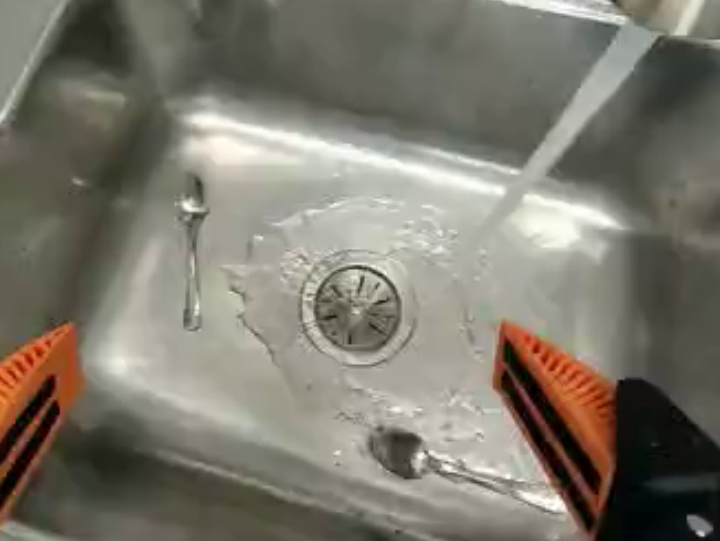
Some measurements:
Give me the direct distance from the sink near (x=286, y=140) to point (x=462, y=398).
Answer:
The direct distance between the sink near (x=286, y=140) and point (x=462, y=398) works out to 0.308 metres.
depth from camera for point (x=219, y=396)
Answer:
The distance from the camera to point (x=219, y=396) is 0.496 metres.
Estimate how far from the lens the sink near (x=286, y=140) is.
Answer:
Along the camera's viewing axis, the sink near (x=286, y=140) is 0.543 metres out.
